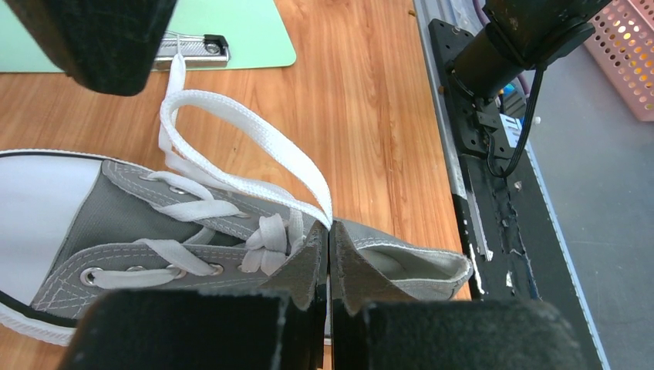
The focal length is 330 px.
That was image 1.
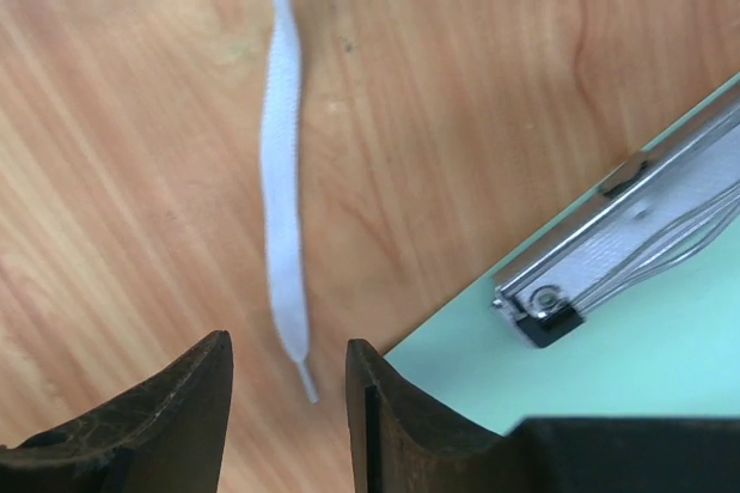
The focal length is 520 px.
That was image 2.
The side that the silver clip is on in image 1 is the left.
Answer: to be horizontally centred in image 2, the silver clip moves left.
